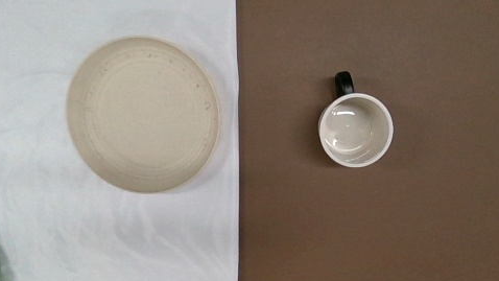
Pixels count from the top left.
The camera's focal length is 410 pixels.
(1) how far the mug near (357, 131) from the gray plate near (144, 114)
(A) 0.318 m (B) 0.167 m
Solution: (A) 0.318 m
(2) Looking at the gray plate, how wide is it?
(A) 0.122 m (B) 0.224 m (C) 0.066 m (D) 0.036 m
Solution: (B) 0.224 m
